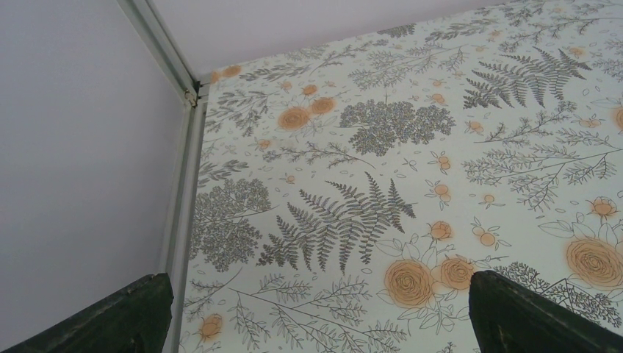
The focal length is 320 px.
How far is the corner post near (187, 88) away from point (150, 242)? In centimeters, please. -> about 26.5 centimeters
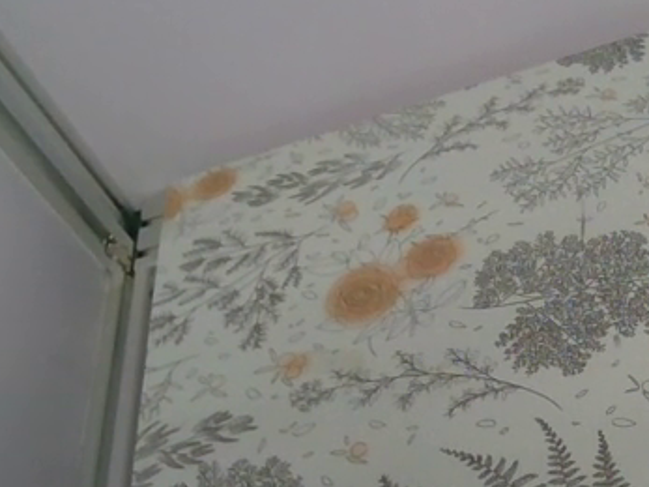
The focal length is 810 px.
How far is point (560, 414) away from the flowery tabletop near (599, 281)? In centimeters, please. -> about 7.6 centimeters
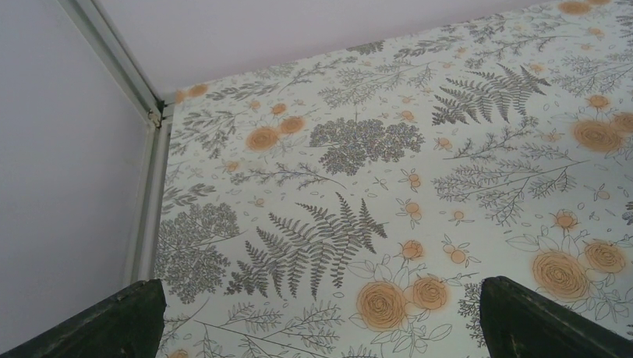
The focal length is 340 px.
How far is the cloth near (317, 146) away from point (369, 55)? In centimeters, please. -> about 18.5 centimeters
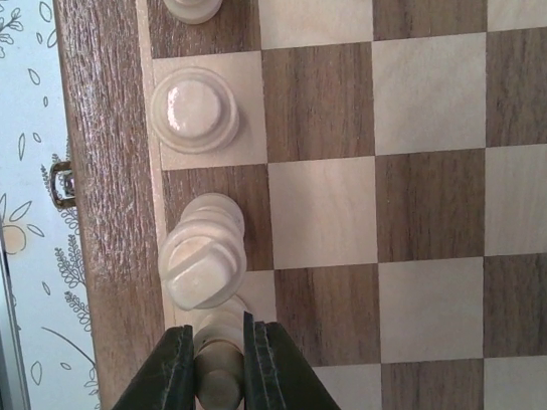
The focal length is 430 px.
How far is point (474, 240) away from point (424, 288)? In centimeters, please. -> about 1.9 centimeters
